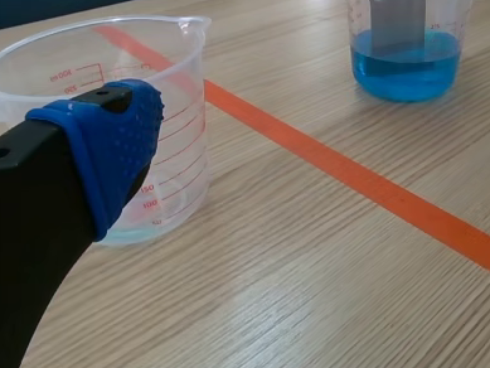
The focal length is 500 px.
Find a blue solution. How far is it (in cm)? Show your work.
Pixel: (420, 73)
Endpoints: (353, 65), (456, 67)
Apparent span = √((456 - 353)² + (67 - 65)²) = 103 px
Actual span ≈ 7.2 cm
Depth = focal length × actual span / apparent span = 500 × 7.2 / 103 = 35.0 cm
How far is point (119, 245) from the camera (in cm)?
23.1
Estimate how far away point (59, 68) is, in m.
0.246
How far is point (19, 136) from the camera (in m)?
0.079
